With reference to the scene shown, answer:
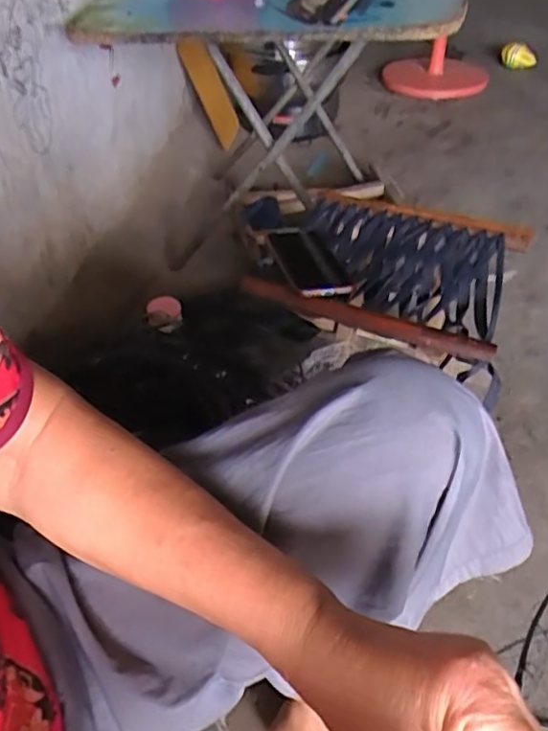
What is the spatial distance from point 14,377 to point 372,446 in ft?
0.662

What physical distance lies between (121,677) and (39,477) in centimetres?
12.9

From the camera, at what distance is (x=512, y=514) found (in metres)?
0.440

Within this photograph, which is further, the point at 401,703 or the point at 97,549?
the point at 97,549

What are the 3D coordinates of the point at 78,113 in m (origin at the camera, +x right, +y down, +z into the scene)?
(-0.315, -0.405, 0.961)

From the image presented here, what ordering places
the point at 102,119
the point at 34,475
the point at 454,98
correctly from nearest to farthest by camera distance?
the point at 34,475 → the point at 102,119 → the point at 454,98

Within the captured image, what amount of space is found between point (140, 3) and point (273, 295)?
62.3cm

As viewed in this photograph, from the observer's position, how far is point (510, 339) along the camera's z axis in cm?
108.4

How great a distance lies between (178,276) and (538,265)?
70.2 centimetres

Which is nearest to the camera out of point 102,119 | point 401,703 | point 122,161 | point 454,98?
point 401,703

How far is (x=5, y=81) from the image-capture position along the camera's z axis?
783 mm

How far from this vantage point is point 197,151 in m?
1.506

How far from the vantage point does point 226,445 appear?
0.385 meters

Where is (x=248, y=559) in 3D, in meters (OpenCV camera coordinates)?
(-0.013, 0.098, 0.312)

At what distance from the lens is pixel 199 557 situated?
31.3cm

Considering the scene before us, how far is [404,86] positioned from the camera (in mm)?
1888

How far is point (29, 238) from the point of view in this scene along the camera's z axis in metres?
0.878

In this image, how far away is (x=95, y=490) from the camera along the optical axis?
33.4 centimetres

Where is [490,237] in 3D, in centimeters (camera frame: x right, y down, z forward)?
(28.3, -16.8, 80.0)

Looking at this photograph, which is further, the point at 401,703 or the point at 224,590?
the point at 224,590

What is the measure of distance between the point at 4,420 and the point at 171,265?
92.3cm

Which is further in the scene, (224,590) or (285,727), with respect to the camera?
(285,727)

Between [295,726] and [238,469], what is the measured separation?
0.341 metres
